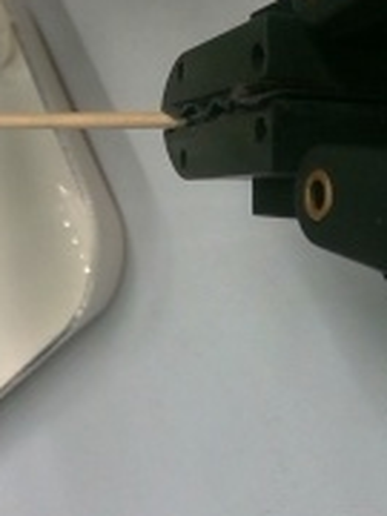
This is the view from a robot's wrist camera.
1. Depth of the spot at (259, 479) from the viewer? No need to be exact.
~17 cm
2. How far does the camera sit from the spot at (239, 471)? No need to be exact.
~17 cm
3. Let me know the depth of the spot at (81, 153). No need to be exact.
~20 cm
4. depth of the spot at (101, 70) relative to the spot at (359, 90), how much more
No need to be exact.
~13 cm
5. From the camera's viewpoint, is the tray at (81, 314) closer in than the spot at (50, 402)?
yes
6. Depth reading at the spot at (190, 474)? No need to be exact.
~18 cm
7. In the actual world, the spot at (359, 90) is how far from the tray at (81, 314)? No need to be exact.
~13 cm
